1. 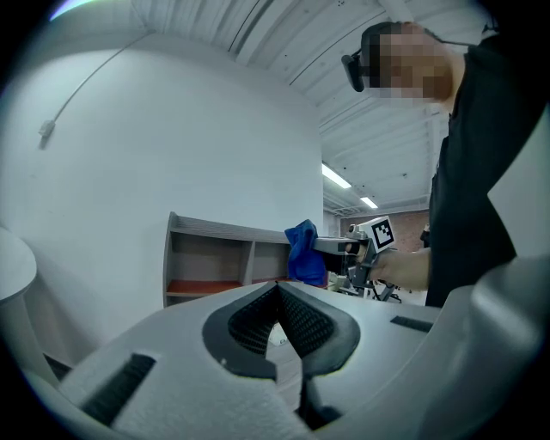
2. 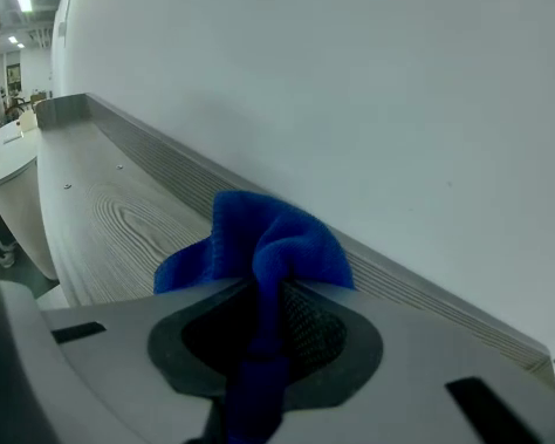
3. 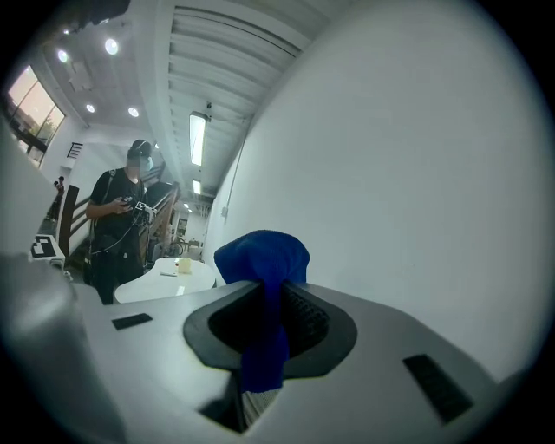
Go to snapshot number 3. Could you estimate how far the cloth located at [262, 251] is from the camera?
The depth is 11.0 centimeters.
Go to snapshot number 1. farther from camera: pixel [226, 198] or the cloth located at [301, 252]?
Pixel [226, 198].
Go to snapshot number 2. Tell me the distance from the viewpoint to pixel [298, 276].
Its depth is about 10.8 centimeters.
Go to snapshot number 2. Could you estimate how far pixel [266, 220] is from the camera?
Around 11.6 centimeters.
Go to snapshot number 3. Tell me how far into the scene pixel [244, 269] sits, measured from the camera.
It's 11.1 centimeters away.
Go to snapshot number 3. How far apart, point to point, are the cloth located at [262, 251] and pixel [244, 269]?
About 2.4 centimeters.
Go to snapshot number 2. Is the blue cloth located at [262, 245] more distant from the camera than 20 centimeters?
Nope.
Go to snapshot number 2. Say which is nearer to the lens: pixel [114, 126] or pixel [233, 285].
Pixel [233, 285] is nearer.
